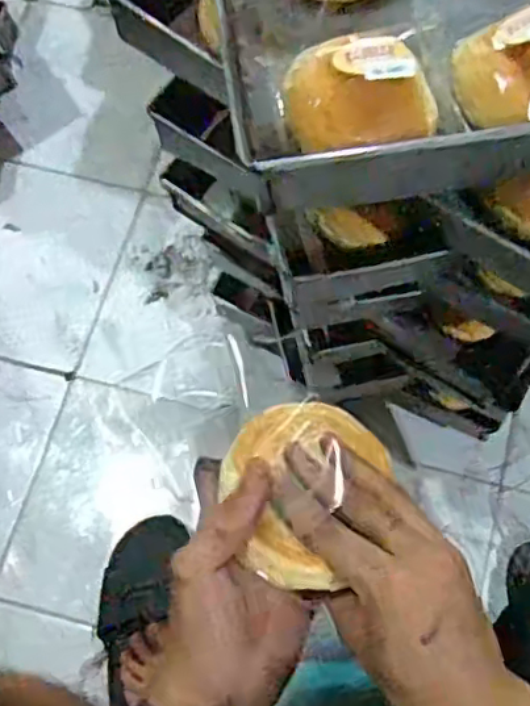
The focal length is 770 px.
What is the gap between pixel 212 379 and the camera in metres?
1.178

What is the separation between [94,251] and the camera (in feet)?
4.081

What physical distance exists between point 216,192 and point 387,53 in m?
0.354

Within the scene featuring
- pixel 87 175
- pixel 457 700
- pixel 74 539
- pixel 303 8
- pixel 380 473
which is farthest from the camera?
pixel 87 175

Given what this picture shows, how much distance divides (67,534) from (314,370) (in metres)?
0.427

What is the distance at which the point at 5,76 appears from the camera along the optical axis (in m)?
1.304

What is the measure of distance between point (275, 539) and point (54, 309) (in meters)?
0.903

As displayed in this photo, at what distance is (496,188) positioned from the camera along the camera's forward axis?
0.517 meters

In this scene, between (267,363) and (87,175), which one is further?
(87,175)

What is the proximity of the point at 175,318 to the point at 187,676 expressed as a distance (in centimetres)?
84.6

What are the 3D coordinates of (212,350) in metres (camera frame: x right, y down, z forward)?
(-0.077, -0.004, 1.183)

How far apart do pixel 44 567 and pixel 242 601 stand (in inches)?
30.28

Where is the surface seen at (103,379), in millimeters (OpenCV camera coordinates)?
(-234, 39, 1165)

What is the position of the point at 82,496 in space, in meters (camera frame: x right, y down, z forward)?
(-0.254, 0.202, 1.120)

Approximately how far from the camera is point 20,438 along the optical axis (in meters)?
1.152

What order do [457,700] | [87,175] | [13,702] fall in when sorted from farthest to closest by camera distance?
[87,175] → [13,702] → [457,700]

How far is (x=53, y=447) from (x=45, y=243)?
33.5 cm

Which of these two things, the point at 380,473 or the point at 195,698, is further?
the point at 380,473

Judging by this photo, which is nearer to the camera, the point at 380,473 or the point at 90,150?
the point at 380,473

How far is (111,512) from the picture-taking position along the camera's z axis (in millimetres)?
1115

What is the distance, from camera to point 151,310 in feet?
3.896

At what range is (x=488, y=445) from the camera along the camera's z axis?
3.507 ft

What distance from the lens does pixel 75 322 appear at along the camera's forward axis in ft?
3.946
